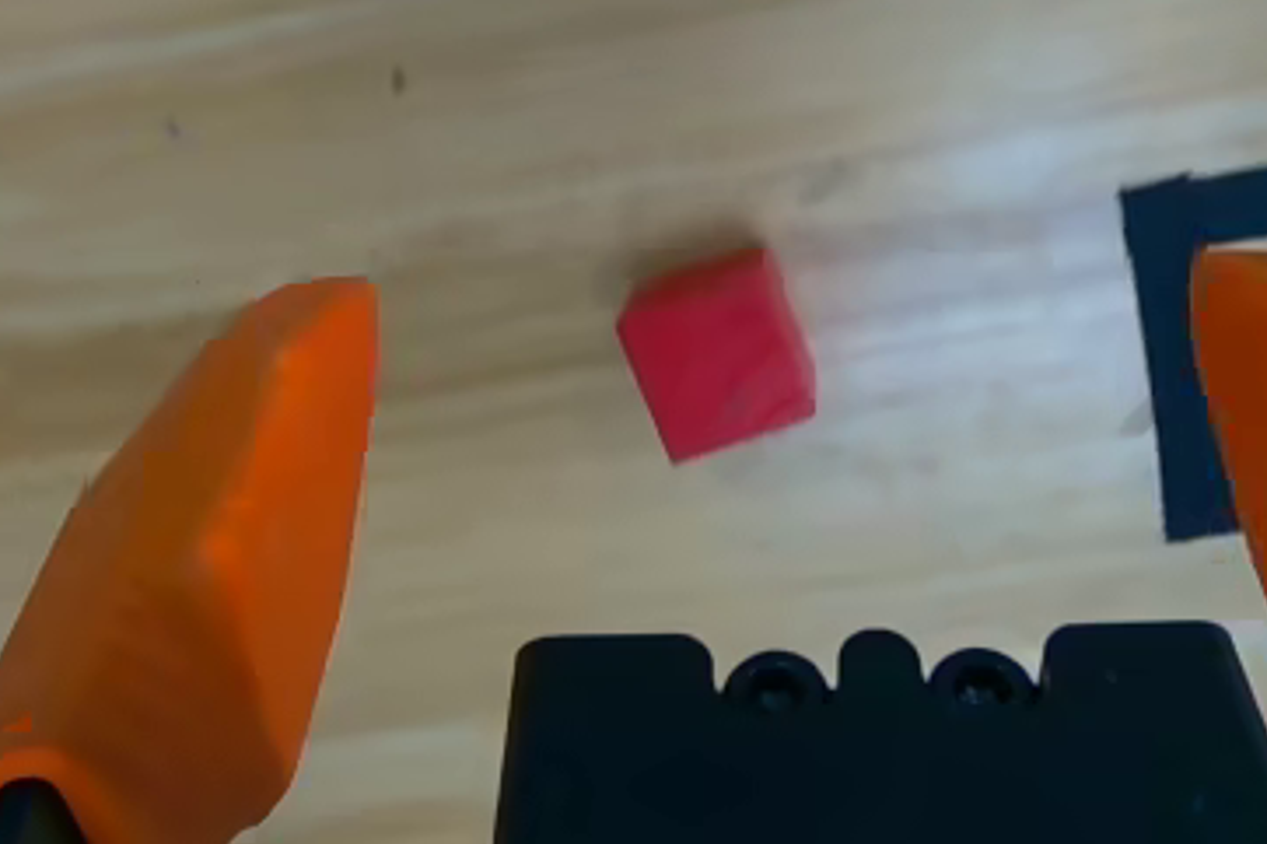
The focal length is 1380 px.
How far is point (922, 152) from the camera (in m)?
0.376
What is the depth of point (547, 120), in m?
0.383
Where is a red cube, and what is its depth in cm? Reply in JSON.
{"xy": [715, 341], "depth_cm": 34.8}
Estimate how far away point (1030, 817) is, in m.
0.069
